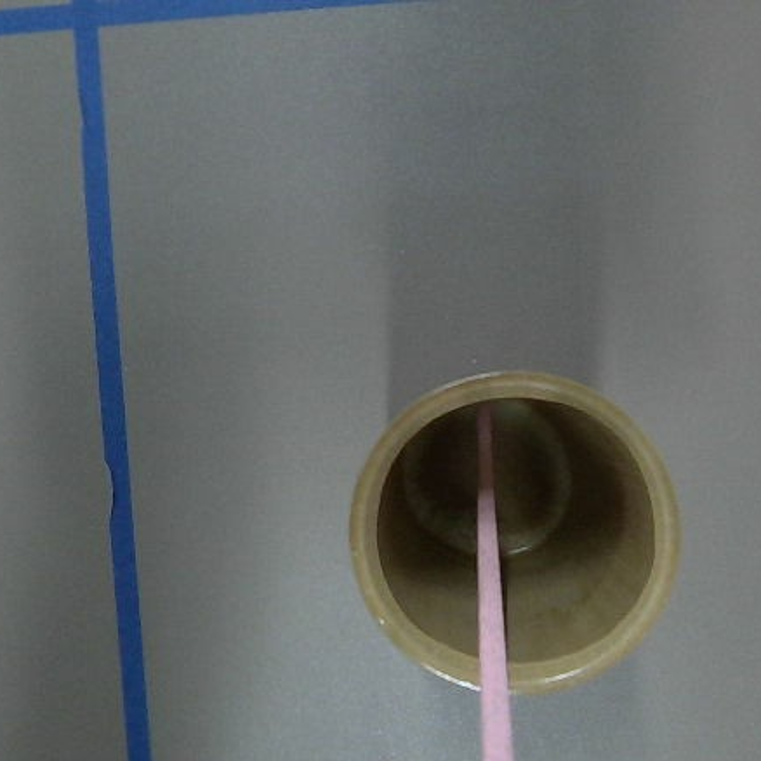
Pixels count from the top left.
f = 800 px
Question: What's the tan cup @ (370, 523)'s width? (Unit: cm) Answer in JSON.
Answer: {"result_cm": 8.3}

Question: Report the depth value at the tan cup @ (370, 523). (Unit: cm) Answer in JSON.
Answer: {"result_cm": 20.4}

